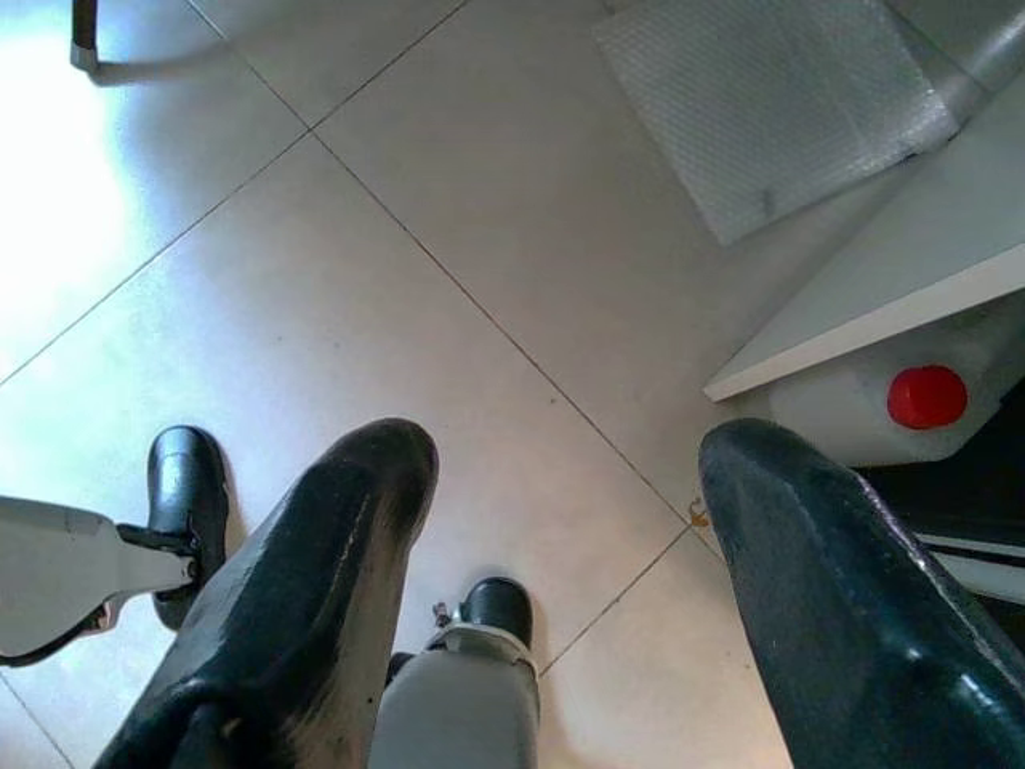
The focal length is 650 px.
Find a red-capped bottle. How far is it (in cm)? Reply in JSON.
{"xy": [926, 396], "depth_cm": 43.1}
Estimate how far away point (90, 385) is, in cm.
61.5
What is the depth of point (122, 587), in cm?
43.4
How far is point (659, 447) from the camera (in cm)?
62.0
